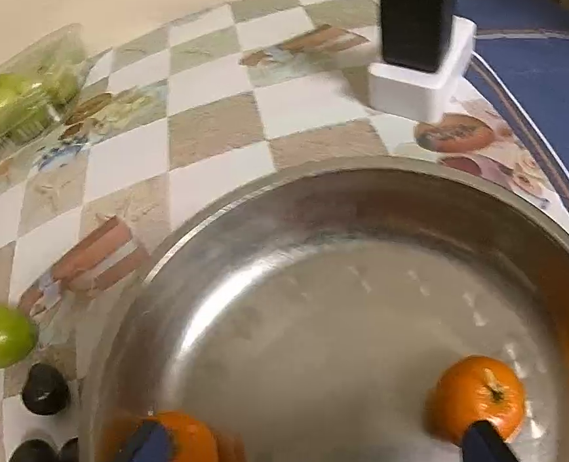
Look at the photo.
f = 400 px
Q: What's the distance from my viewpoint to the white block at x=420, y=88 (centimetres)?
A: 22.1 cm
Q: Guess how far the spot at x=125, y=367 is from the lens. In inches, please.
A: 6.2 in
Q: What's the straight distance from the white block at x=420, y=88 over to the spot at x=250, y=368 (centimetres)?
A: 18.3 cm
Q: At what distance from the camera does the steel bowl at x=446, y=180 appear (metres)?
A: 0.171 m
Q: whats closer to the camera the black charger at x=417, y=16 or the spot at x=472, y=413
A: The spot at x=472, y=413
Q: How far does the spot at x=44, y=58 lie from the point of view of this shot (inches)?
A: 14.4 in
